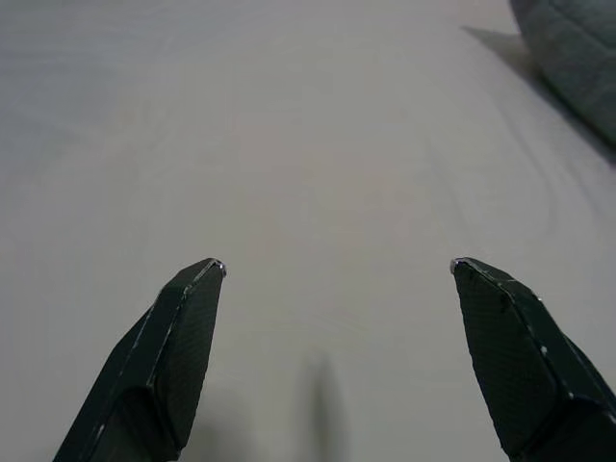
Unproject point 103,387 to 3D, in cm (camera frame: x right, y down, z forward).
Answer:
(-3.4, 2.6, 6.4)

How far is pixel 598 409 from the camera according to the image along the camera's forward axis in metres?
0.06

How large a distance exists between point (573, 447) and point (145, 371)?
7.3 centimetres

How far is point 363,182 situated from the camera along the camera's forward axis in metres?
0.35

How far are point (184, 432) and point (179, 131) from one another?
14.94 inches

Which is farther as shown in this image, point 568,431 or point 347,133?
point 347,133

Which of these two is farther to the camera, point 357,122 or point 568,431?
point 357,122

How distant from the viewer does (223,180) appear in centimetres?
35.3

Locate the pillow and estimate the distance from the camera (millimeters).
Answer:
(573, 49), 408 millimeters

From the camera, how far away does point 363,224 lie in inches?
12.32

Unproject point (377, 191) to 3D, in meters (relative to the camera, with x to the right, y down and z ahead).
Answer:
(0.058, -0.034, 0.340)

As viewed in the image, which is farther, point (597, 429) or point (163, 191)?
point (163, 191)

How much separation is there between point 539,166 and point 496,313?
345 mm

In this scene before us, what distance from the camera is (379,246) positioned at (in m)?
0.30

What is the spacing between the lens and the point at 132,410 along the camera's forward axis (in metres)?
0.07

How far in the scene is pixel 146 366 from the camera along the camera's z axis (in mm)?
67

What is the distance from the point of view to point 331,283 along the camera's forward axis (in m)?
0.27

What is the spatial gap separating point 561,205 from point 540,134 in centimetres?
10.9
